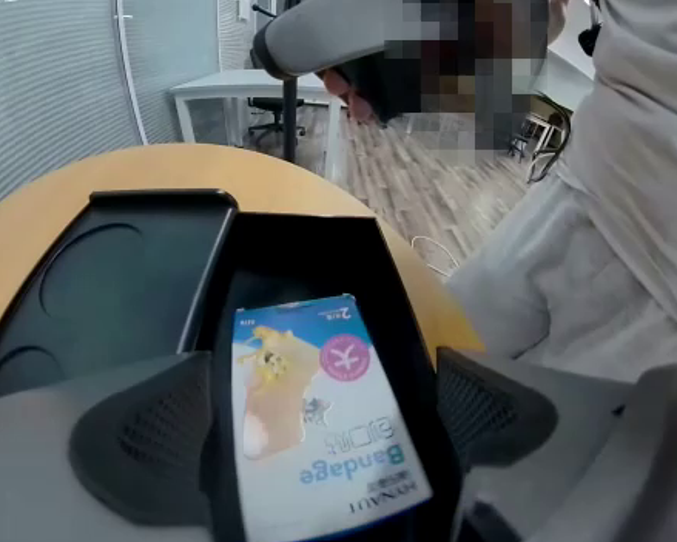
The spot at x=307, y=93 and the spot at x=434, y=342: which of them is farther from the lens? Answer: the spot at x=307, y=93
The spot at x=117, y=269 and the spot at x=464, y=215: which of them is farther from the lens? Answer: the spot at x=464, y=215
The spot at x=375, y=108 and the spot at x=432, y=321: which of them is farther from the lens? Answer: the spot at x=432, y=321
